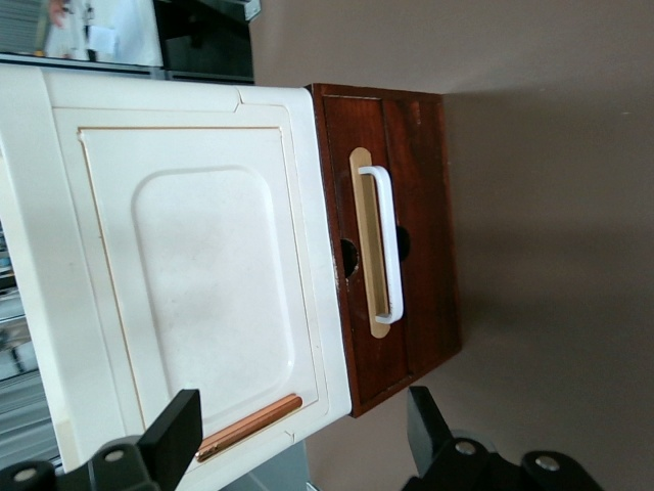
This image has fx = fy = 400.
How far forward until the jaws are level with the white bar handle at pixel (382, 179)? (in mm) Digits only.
243
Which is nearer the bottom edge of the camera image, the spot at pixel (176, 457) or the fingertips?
the spot at pixel (176, 457)
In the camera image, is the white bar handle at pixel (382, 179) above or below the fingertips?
above
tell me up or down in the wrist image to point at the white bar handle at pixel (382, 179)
up
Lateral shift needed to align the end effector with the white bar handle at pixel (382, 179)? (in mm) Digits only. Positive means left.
-65
